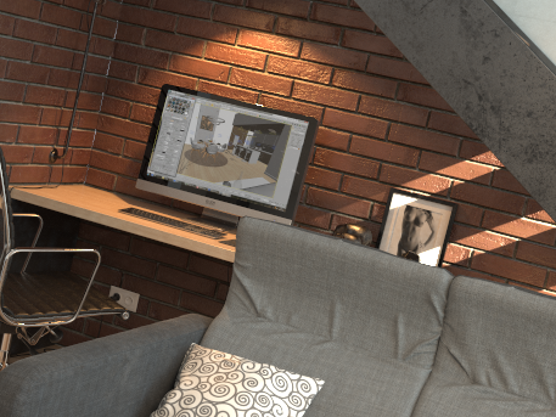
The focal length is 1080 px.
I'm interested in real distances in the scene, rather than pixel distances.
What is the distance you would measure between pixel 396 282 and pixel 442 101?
148 centimetres

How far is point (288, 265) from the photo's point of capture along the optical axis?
3109mm

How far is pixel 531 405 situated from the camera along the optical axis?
2866 mm

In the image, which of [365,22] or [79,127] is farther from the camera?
[79,127]

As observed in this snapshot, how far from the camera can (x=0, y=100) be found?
4.15 m

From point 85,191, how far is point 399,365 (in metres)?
2.12

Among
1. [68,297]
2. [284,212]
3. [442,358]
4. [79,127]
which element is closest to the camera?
[442,358]

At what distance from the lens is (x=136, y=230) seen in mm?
4105

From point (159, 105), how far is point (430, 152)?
115cm

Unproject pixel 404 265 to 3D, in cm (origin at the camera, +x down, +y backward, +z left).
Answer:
(16, -296, -35)

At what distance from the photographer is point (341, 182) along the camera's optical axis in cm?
445

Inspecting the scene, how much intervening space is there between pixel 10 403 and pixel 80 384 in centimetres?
23

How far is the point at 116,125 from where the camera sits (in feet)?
15.8

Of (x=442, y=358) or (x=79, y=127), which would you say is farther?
(x=79, y=127)

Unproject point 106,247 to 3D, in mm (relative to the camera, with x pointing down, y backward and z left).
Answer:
(175, -4850, 774)

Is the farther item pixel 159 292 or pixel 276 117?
pixel 159 292

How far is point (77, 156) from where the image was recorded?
4760 mm

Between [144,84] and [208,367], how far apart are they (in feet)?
7.03

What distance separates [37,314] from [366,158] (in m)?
1.50

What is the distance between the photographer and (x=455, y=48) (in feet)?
10.0

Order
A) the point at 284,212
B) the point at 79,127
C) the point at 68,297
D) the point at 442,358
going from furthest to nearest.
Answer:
the point at 79,127 → the point at 284,212 → the point at 68,297 → the point at 442,358

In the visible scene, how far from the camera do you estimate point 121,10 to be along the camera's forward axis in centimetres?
479

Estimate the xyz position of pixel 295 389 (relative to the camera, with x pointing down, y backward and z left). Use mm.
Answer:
(483, -2886, -45)
